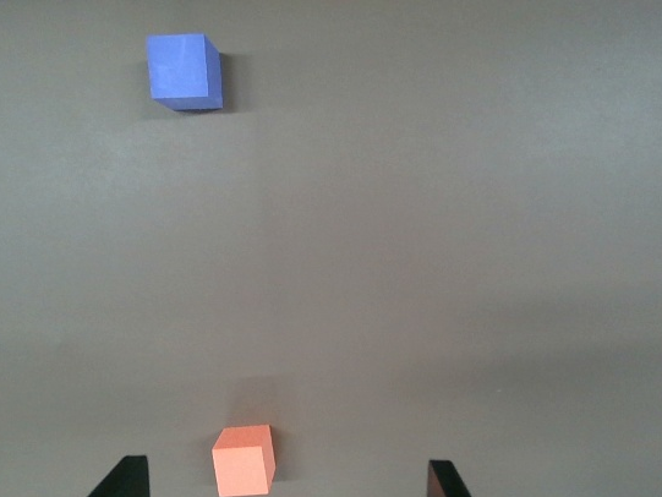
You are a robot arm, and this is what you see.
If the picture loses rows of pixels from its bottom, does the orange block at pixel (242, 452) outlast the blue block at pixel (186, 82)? no
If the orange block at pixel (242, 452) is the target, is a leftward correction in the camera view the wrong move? no
